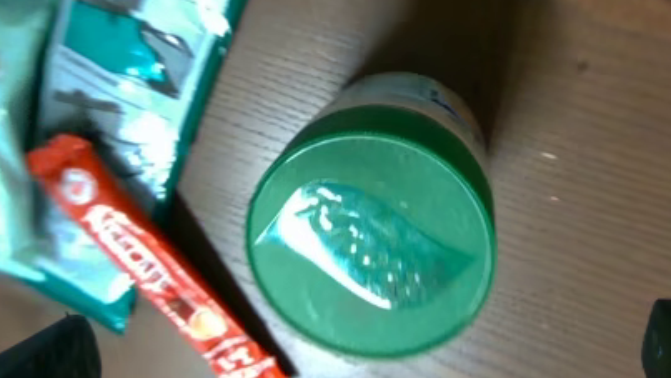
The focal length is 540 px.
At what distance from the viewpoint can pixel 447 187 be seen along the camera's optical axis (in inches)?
5.09

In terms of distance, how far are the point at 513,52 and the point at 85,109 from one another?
169mm

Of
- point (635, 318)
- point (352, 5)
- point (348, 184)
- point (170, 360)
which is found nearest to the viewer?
point (348, 184)

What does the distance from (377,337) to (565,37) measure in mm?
123

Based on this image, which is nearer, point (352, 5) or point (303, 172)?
point (303, 172)

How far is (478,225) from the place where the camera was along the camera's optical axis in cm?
13.1

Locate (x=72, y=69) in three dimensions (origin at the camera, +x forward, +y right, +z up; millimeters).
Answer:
(216, -104, 48)

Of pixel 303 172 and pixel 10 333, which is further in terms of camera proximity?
pixel 10 333

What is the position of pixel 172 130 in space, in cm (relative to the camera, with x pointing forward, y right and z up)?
(22.1, -6.6, 2.4)

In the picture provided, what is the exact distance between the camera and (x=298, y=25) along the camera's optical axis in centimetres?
20.5

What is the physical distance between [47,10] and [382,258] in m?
0.159

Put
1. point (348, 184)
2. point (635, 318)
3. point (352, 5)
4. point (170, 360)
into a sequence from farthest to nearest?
point (170, 360), point (635, 318), point (352, 5), point (348, 184)

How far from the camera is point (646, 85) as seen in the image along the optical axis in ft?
0.608

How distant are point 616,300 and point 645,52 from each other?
0.100 meters

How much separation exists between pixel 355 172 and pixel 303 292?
0.038m

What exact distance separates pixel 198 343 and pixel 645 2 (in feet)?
0.762

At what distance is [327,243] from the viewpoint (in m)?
0.141

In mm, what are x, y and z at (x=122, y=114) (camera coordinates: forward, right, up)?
(219, -85, 30)

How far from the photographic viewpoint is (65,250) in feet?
0.835

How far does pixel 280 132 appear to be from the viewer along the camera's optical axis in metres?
0.224

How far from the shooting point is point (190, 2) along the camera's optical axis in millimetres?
199

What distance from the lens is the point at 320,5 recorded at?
0.201 m

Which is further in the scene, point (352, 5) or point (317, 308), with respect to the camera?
point (352, 5)
